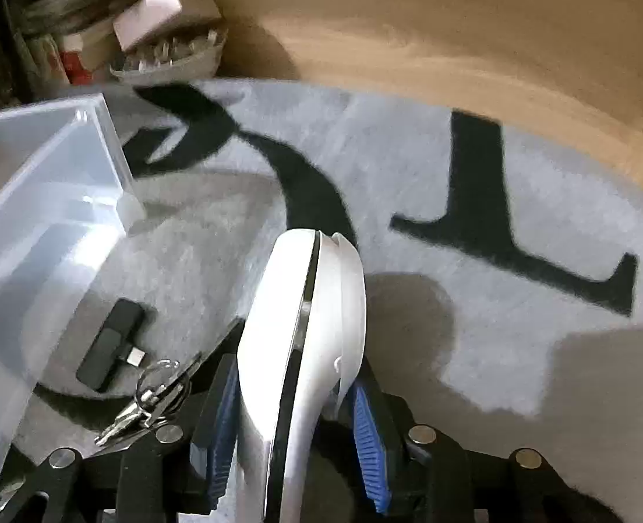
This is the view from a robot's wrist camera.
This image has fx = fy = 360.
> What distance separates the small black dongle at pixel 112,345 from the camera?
The camera is 134 millimeters from the small black dongle at pixel 112,345.
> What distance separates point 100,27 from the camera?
The camera is 224 millimeters from point 100,27.
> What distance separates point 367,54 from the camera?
The camera is 290 millimeters from point 367,54.
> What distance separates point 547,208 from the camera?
The camera is 198 millimeters from point 547,208.
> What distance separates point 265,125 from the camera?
The camera is 239 millimeters from point 265,125.
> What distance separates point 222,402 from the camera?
The camera is 87 millimeters from point 222,402.
